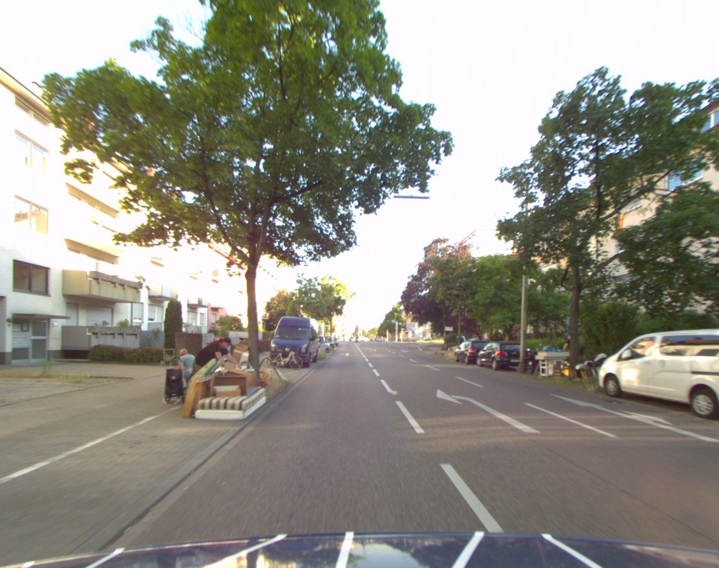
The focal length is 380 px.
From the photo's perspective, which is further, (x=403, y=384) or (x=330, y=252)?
(x=403, y=384)

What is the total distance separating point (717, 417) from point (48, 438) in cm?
1209

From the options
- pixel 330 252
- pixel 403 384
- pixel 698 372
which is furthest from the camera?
pixel 403 384

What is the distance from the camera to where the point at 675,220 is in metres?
9.73

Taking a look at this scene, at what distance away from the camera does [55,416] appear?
6.96 meters

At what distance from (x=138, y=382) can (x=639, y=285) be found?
670 inches

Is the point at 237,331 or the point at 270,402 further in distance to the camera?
the point at 237,331

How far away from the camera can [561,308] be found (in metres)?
27.2

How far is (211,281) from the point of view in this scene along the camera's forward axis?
39388mm

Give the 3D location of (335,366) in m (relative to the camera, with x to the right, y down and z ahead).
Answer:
(-1.35, 4.54, 20.49)

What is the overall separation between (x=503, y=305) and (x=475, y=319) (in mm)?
9945

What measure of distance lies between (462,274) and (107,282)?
22040 millimetres

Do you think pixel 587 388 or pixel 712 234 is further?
pixel 587 388

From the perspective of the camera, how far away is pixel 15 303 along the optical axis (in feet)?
52.2

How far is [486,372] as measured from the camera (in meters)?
19.2

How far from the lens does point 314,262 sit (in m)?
13.0

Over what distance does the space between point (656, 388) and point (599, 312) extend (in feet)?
23.4

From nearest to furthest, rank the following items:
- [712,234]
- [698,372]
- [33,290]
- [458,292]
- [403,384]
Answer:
[698,372] < [712,234] < [403,384] < [33,290] < [458,292]

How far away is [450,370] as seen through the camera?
18849 millimetres

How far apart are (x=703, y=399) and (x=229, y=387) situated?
9.72 metres

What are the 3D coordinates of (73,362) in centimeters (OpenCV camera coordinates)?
(-1355, 373, 1745)

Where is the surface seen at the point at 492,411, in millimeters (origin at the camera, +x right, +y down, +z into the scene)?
(2940, 2830, 8230)

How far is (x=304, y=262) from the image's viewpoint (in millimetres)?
12938
